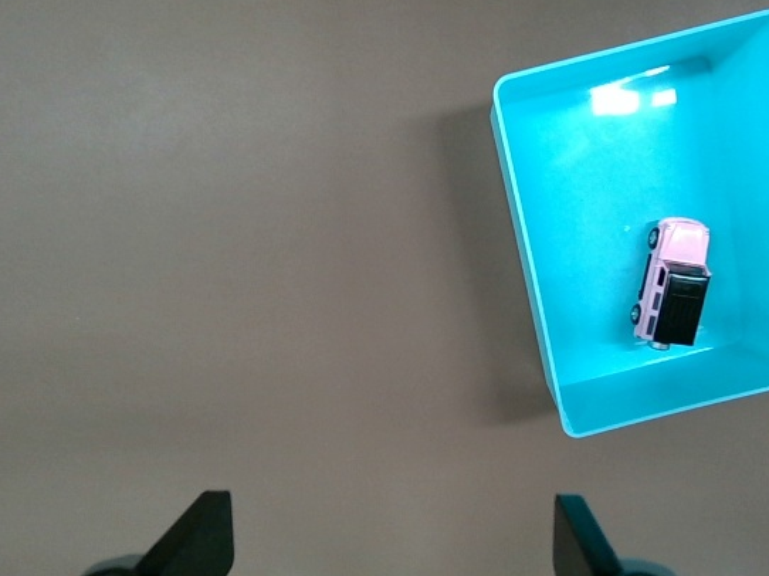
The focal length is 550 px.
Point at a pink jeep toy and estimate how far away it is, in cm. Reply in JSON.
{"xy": [666, 312], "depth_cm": 53.2}
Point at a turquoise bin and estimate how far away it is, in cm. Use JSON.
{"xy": [624, 138], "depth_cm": 54.5}
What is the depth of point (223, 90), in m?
0.525
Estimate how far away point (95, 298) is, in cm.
56.1
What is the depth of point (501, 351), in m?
0.587
